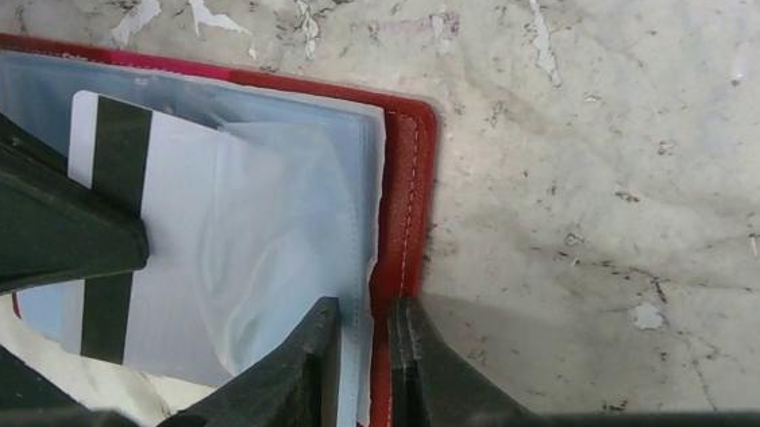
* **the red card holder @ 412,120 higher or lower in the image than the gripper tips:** higher
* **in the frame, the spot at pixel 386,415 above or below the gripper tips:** below
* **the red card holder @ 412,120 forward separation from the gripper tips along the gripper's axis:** 25 millimeters
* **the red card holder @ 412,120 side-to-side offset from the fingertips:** right by 11 millimeters
